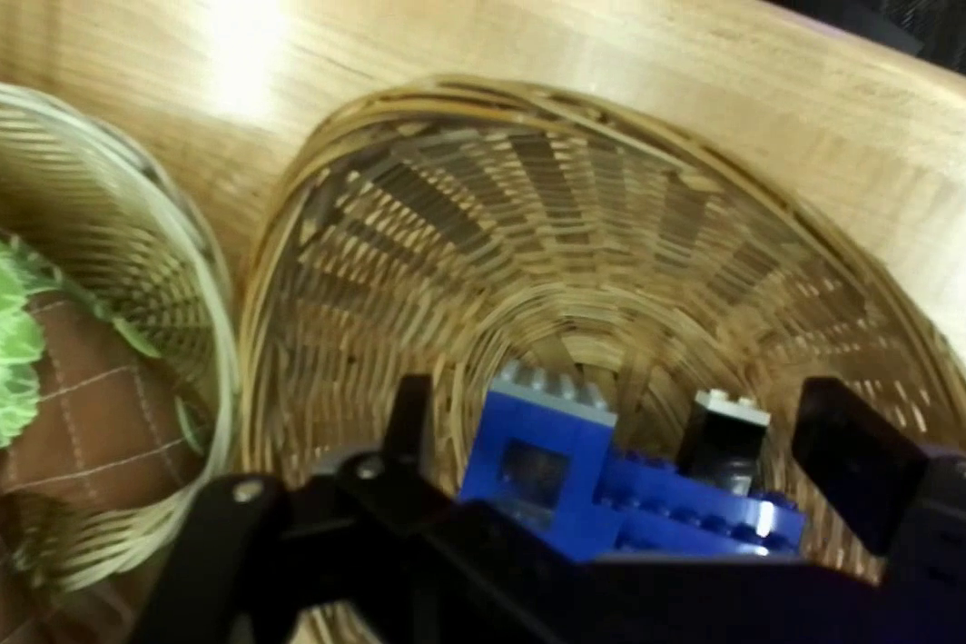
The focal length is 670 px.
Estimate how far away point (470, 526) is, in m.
0.092
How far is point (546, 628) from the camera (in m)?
0.073
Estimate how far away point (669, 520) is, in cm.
17.0
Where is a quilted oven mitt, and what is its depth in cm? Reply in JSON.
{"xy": [55, 416], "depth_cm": 18.6}
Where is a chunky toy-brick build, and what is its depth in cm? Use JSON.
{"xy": [605, 502], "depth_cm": 17.1}
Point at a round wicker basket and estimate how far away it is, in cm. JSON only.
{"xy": [512, 223], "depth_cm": 19.3}
